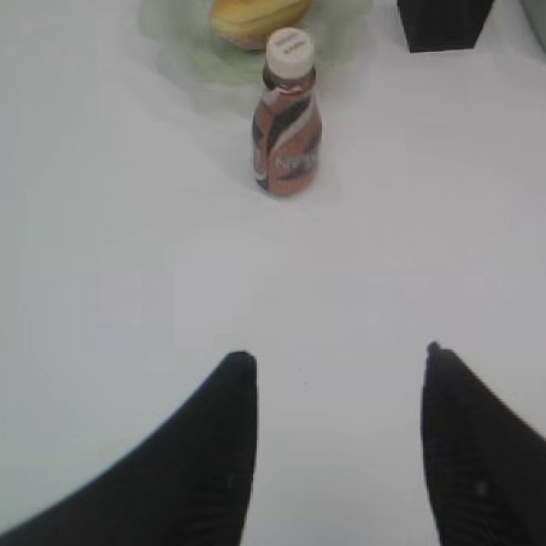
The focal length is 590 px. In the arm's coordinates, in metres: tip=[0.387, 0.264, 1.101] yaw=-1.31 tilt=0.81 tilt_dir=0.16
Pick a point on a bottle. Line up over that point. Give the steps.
Bottle: at (286, 130)
Going straight down, the gripper lands at: (283, 483)
Offset right in the image ≈ -0.012 m
Offset up in the image ≈ 0.241 m
Image right, in the arm's axes = (cos(yaw), sin(yaw)) = (cos(-1.31), sin(-1.31)) = (0.258, -0.966)
Image up, in the arm's axes = (-sin(yaw), cos(yaw)) = (0.966, 0.258)
Move = offset right × image right + offset up × image up = -0.012 × (0.258, -0.966) + 0.241 × (0.966, 0.258) = (0.230, 0.074) m
Target = tip + move = (0.387, 0.264) + (0.230, 0.074) = (0.617, 0.338) m
Length of the move = √(0.230² + 0.074²) = 0.242 m
Lined up before moving (within 0.02 m)? 0.242 ≥ 0.02, so no
